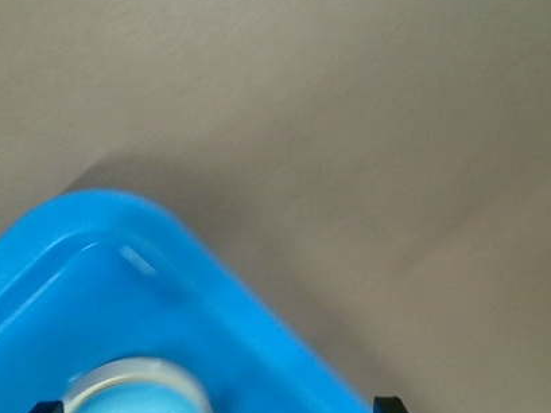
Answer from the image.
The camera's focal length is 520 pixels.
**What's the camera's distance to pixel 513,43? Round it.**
The depth of pixel 513,43 is 23cm.

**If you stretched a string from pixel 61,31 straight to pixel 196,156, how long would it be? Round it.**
A string stretched from pixel 61,31 to pixel 196,156 would measure 7cm.

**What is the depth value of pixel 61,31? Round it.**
From the viewpoint of this photo, pixel 61,31 is 18cm away.

